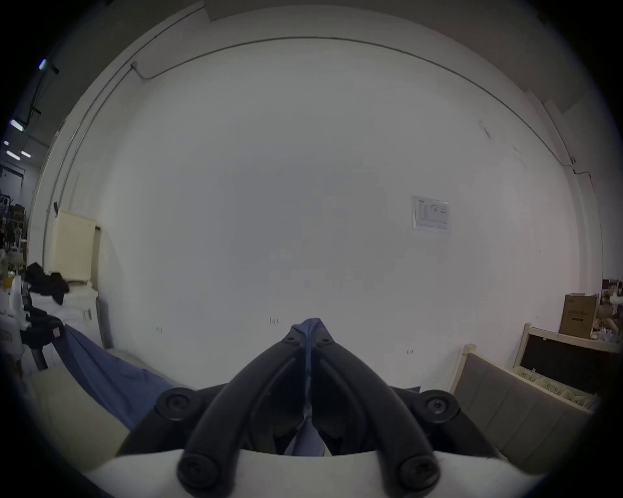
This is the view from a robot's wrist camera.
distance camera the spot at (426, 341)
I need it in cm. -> 67.9 centimetres from the camera.
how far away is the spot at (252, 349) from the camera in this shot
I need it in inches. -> 27.0 inches, roughly.
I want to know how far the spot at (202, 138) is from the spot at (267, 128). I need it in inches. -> Roughly 14.9 inches in a straight line.
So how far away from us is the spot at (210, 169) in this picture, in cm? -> Looks like 75.6 centimetres.
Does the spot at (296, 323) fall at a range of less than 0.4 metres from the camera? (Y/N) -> N.
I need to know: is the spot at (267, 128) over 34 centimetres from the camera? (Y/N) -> Y.
